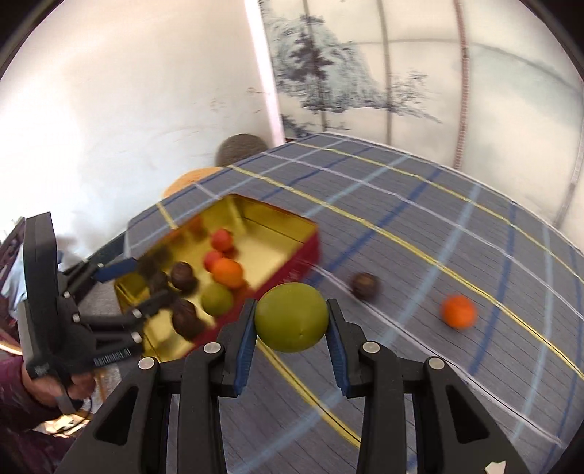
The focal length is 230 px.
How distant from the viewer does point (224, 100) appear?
1.384 m

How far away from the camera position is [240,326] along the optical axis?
0.092 meters

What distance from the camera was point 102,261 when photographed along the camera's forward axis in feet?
4.474

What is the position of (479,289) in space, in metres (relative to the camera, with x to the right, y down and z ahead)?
(0.235, 0.052, 0.203)

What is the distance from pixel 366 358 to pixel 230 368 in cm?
4.8

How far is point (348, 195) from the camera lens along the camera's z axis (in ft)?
1.260

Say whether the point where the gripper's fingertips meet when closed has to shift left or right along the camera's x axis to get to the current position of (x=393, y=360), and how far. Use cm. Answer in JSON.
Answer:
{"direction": "right", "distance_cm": 3.5}

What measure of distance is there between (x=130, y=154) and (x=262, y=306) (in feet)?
5.515

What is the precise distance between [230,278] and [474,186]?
532 millimetres

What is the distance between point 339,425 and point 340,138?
0.718 m

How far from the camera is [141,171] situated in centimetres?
128.8

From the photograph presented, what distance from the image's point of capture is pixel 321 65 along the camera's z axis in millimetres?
1032

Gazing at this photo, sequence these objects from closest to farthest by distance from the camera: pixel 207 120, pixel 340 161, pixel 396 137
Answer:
pixel 340 161, pixel 396 137, pixel 207 120

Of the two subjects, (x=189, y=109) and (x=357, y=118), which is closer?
(x=357, y=118)

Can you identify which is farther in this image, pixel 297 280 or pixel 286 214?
pixel 286 214

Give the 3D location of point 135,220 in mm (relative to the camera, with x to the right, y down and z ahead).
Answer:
(-384, -68, 456)

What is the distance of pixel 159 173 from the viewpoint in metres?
1.388

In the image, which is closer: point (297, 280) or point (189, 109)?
point (297, 280)

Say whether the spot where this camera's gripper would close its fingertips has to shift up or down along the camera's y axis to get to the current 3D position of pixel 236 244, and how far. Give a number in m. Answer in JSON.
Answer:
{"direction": "up", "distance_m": 0.042}

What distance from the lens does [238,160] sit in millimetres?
1622

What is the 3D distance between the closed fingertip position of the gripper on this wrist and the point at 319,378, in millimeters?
97

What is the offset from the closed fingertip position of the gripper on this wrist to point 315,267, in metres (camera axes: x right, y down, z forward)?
(0.029, -0.013, 0.146)

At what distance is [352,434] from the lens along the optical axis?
132 millimetres

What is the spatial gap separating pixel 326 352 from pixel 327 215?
21.6cm

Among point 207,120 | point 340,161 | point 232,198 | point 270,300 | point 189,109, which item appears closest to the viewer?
point 270,300

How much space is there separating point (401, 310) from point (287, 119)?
176.9 cm

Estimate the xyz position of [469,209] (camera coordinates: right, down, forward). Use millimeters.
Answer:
(335, -73, 316)
